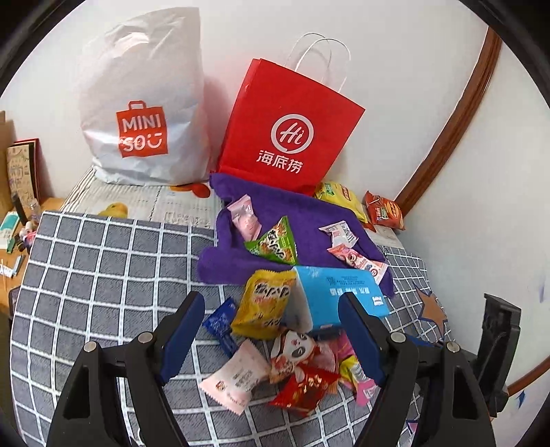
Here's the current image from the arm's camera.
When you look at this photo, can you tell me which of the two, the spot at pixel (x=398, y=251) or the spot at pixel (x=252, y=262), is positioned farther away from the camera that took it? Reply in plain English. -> As for the spot at pixel (x=398, y=251) and the spot at pixel (x=252, y=262), the farther away is the spot at pixel (x=398, y=251).
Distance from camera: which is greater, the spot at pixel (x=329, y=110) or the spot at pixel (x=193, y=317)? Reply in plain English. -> In terms of distance to the camera, between the spot at pixel (x=329, y=110) and the spot at pixel (x=193, y=317) the larger belongs to the spot at pixel (x=329, y=110).
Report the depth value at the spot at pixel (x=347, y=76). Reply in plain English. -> The spot at pixel (x=347, y=76) sits 381 millimetres from the camera.
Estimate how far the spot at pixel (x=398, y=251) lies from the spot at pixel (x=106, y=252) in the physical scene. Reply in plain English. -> The 3D distance between the spot at pixel (x=106, y=252) and the spot at pixel (x=398, y=251) comes to 688 millimetres.
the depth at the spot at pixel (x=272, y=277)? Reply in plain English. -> Looking through the camera, the spot at pixel (x=272, y=277) is about 242 millimetres away.
